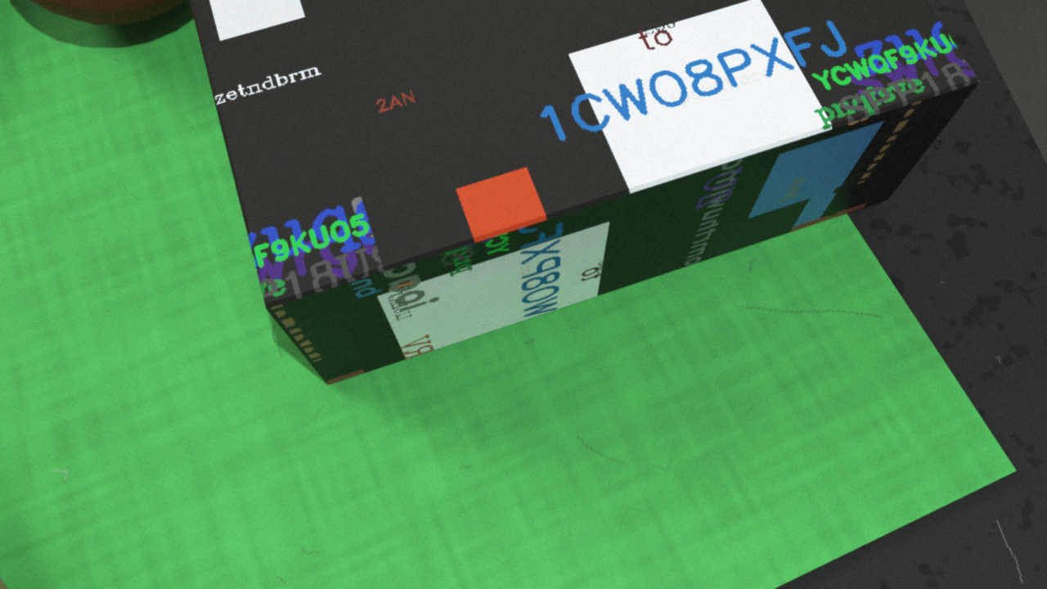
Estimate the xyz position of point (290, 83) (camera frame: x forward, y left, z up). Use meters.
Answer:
(0.196, 0.053, 0.048)

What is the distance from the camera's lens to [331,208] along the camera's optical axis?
18.4cm

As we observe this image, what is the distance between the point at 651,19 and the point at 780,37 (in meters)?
0.030

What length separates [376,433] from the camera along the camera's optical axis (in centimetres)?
22.3

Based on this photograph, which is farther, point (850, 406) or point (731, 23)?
point (850, 406)

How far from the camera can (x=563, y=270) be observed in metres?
0.211

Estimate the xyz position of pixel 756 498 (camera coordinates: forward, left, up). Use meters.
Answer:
(0.215, -0.058, -0.051)

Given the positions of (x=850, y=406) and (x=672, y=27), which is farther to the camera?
(x=850, y=406)

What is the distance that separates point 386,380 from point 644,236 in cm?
7.8

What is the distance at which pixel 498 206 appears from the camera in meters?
0.183

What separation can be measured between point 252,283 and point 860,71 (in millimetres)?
166

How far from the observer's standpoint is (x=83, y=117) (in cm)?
26.2

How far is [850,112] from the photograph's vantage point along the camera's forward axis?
191 millimetres

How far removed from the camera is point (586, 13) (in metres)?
0.203

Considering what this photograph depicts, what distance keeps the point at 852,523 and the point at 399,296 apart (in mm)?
125

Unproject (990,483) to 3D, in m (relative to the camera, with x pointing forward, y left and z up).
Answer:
(0.216, -0.118, -0.047)

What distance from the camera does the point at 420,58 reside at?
0.198 metres

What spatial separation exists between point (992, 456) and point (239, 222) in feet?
0.699

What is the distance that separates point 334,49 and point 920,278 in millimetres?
169

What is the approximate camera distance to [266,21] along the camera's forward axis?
0.203 meters
